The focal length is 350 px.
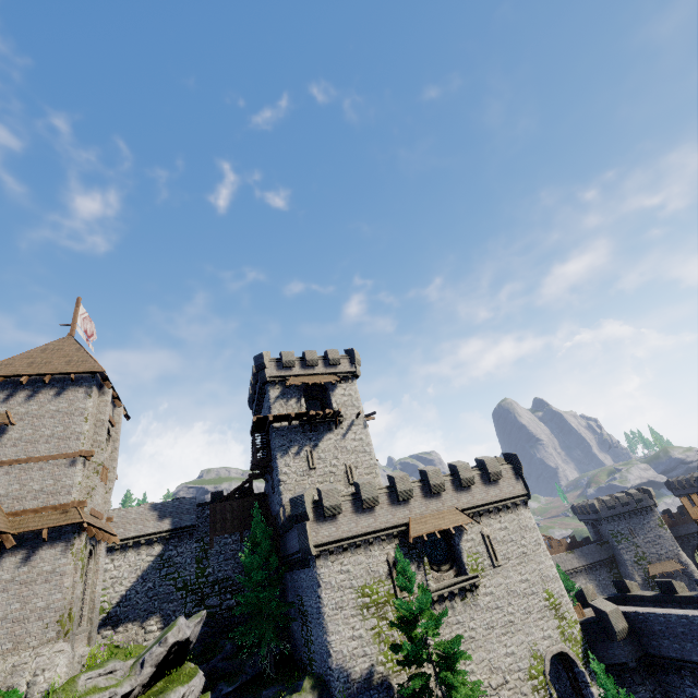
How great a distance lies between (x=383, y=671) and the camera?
70.9ft

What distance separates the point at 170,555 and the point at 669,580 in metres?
42.0

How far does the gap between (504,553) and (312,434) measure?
18923 mm

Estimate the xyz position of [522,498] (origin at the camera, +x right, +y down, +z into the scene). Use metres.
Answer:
(15.23, 13.13, 30.55)

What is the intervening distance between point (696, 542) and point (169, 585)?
87503mm

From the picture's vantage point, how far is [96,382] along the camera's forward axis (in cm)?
2317

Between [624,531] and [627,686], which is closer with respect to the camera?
[627,686]

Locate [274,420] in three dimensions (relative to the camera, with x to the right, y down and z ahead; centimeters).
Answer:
(-706, 675, 3300)

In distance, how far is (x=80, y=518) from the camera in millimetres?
18453

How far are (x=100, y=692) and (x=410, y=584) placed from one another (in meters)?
15.9

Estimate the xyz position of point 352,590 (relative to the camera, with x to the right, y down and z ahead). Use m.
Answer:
(0.26, 16.24, 23.47)

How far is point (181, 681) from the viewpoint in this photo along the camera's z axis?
19984 mm

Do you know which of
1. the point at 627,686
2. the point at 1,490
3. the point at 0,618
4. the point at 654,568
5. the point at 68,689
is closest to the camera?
the point at 68,689

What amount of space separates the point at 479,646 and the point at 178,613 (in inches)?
970

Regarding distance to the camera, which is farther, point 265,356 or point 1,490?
point 265,356

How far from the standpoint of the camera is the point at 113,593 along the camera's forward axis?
29.7 m

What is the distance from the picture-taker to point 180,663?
886 inches

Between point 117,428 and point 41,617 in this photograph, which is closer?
point 41,617

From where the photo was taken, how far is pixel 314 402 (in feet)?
147

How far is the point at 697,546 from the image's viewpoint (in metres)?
63.8

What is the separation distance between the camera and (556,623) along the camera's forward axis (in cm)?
2611

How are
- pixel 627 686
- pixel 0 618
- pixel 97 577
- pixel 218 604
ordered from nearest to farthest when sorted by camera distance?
pixel 0 618
pixel 97 577
pixel 627 686
pixel 218 604

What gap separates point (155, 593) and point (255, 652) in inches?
403
